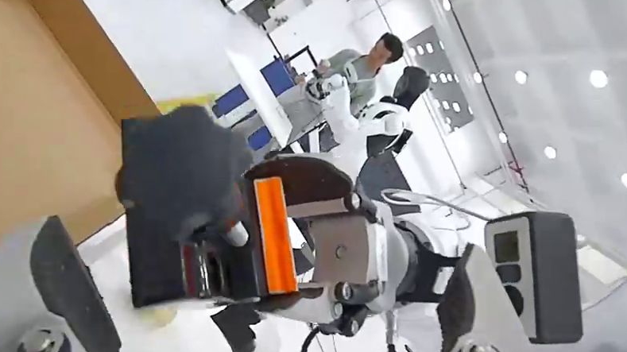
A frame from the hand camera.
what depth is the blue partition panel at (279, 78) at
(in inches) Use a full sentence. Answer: The scene depth at the blue partition panel at (279, 78) is 130.8 inches.
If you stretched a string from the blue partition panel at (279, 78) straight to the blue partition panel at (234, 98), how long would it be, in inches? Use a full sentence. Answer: The distance of the blue partition panel at (279, 78) from the blue partition panel at (234, 98) is about 24.5 inches.
